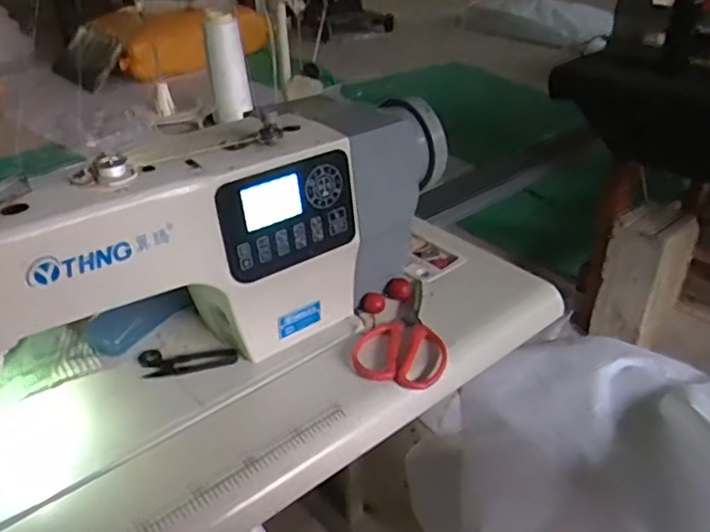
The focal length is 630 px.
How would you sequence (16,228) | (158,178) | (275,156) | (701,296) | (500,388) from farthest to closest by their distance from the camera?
(701,296) → (500,388) → (275,156) → (158,178) → (16,228)

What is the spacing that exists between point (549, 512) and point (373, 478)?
2.092 ft

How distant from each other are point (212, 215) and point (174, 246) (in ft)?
0.145

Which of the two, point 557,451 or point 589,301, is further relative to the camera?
point 589,301

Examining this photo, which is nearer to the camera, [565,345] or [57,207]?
[57,207]

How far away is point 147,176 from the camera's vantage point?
0.567m

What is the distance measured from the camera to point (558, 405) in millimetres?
942

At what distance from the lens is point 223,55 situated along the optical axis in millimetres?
1001

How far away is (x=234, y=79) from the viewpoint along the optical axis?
1.021 m

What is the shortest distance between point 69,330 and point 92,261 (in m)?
0.241

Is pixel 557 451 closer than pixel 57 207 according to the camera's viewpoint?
No

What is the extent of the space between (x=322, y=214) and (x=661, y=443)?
54.4cm

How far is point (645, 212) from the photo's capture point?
1.677 metres

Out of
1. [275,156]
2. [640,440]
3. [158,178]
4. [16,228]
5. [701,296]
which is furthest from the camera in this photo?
[701,296]

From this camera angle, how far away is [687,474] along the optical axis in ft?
2.512

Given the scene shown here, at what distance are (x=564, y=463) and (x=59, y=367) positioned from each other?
65.7cm

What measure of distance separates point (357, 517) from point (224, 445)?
2.537 ft

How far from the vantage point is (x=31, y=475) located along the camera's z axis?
0.568 meters

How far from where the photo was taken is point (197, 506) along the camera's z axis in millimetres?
543

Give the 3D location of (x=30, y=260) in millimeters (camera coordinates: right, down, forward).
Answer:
(-254, -4, 496)

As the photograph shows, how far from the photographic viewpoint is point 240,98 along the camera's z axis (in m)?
1.034

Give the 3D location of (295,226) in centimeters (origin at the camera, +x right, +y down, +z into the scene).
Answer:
(-6.1, -4.0, 63.9)

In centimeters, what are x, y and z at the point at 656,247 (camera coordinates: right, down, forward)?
(79.7, -5.0, 167.4)
